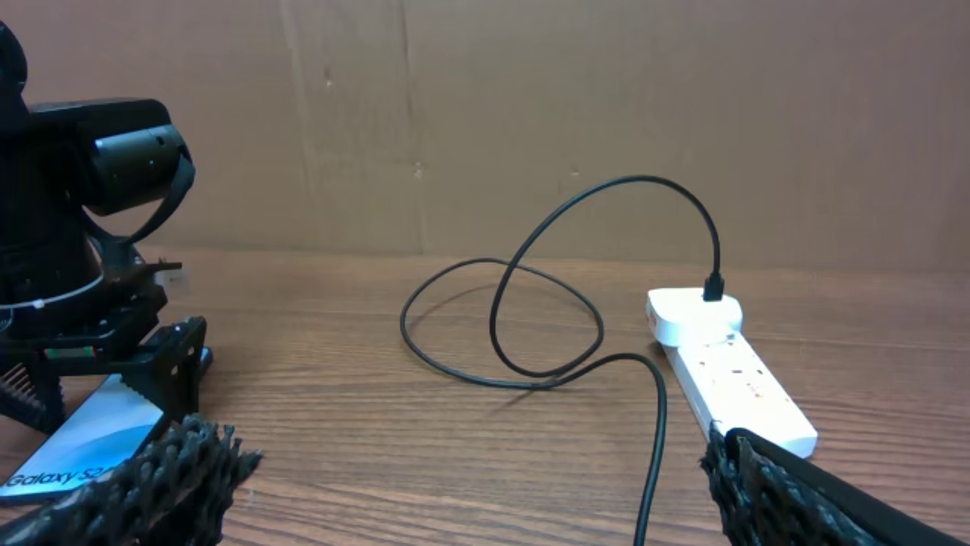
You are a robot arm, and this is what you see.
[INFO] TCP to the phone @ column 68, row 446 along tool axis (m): 0.186
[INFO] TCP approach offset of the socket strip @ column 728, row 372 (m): 0.232
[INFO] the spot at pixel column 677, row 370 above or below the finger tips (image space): above
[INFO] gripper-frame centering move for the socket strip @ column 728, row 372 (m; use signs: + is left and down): -0.184, 0.151
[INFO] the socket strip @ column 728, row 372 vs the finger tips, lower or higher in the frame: higher
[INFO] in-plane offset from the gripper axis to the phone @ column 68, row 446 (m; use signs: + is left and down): 0.290, 0.183
